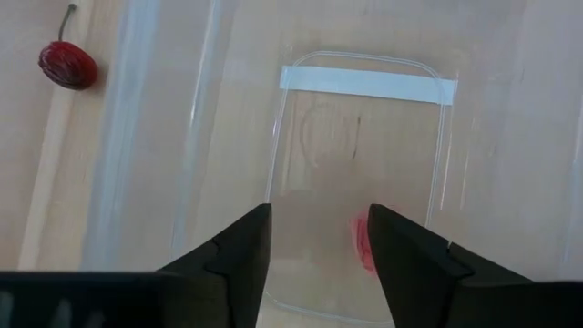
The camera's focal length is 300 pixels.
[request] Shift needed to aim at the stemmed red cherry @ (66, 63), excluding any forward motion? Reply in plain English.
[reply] 12.1 centimetres left and 5.4 centimetres up, then it's aligned.
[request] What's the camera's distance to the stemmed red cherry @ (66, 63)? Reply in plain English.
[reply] About 14.2 centimetres from the camera.
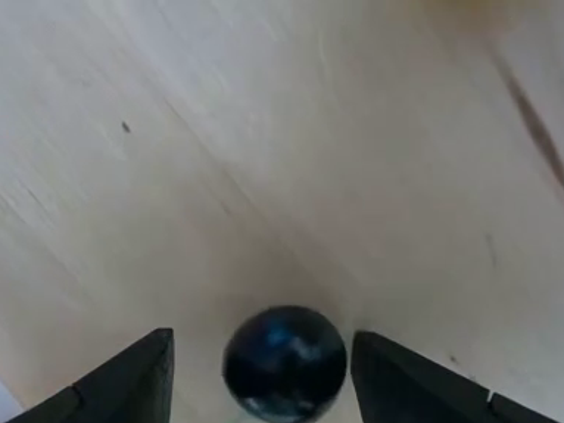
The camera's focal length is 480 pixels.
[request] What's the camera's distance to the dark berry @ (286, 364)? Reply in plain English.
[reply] About 8.9 centimetres from the camera.
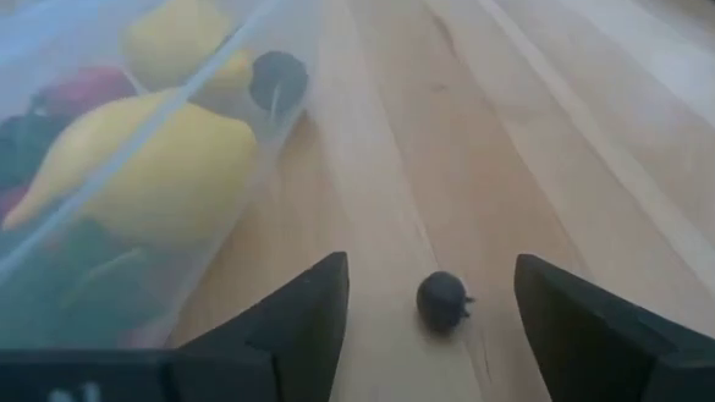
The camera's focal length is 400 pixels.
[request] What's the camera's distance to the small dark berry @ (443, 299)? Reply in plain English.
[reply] About 11.6 centimetres from the camera.
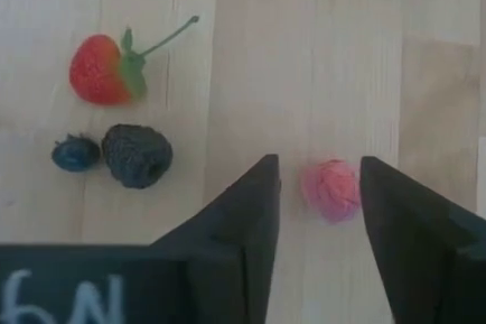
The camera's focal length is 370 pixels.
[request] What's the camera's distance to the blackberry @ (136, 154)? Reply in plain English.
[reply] About 13.5 centimetres from the camera.
